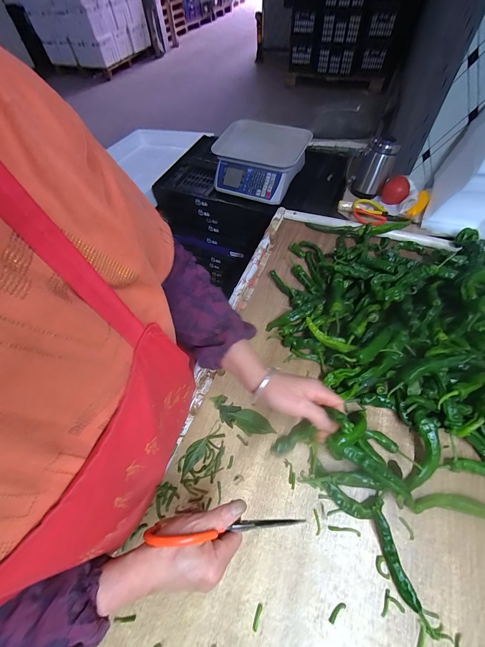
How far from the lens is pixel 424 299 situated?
499 mm

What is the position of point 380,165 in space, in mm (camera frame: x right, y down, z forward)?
(380, -435, 745)

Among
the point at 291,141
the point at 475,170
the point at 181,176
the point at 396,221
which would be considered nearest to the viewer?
the point at 475,170

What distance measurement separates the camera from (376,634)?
344 millimetres

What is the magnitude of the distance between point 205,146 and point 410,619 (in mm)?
1392

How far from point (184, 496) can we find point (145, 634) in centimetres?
15.6

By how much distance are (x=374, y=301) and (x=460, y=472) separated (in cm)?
32.1

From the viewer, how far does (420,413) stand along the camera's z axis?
0.44 meters

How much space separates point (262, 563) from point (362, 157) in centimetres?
94.5

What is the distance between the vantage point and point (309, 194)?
98.5cm

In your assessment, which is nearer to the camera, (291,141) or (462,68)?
(462,68)

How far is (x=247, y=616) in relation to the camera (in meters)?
0.36

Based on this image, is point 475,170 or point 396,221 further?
point 396,221

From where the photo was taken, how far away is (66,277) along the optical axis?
186 mm

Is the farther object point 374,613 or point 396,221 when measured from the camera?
point 396,221

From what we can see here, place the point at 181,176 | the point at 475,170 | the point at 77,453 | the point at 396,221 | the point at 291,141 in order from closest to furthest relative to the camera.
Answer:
the point at 77,453, the point at 475,170, the point at 396,221, the point at 291,141, the point at 181,176

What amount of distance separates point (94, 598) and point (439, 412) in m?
0.52

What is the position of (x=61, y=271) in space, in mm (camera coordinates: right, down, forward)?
(-123, -35, 183)

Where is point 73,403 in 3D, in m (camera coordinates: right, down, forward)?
(-0.123, 0.058, 0.196)

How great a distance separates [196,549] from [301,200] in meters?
1.03

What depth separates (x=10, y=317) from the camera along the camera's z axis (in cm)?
15.4

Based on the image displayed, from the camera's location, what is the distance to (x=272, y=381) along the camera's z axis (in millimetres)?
351

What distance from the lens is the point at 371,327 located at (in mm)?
510
